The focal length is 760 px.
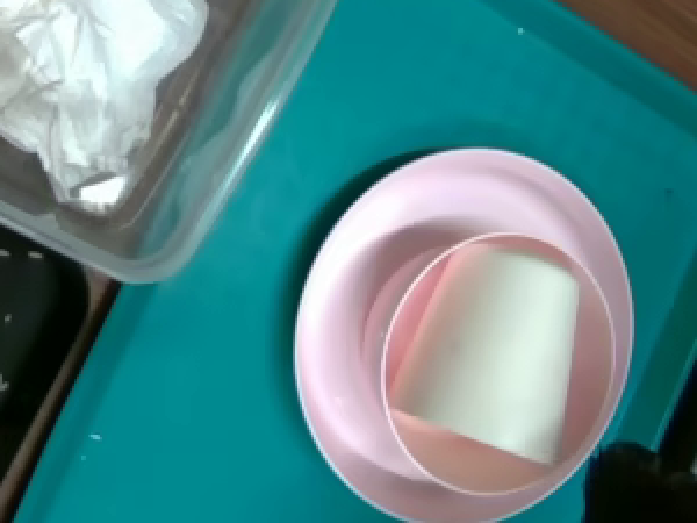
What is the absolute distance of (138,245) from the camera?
1.053ft

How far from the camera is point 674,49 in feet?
1.467

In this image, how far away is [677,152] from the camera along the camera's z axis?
450 mm

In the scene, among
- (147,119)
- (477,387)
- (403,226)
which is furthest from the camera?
(403,226)

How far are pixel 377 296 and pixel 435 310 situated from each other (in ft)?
0.098

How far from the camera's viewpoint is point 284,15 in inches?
10.84

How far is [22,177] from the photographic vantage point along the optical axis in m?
0.306

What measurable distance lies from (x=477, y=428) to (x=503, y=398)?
18mm

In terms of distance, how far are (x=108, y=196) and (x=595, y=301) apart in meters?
0.241

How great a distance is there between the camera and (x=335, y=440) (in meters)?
0.372

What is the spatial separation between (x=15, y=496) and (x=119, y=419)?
0.056 metres

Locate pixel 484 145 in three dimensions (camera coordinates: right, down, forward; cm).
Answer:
(6.9, -6.1, 40.2)

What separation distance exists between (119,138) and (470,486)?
0.228 metres

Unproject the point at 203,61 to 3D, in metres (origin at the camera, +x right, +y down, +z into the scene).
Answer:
(-0.066, -0.091, 0.332)

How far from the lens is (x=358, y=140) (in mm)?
375

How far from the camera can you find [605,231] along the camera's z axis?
41.6 cm

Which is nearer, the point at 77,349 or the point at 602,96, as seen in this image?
the point at 77,349

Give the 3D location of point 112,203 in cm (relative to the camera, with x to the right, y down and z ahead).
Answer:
(-10.2, -2.5, 31.6)

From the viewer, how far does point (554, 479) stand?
40.7 cm

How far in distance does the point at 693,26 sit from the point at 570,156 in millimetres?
112

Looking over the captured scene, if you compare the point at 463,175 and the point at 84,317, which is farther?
the point at 463,175

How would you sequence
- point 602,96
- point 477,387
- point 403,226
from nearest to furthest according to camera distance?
point 477,387 → point 403,226 → point 602,96

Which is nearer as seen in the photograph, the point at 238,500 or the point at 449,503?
the point at 238,500
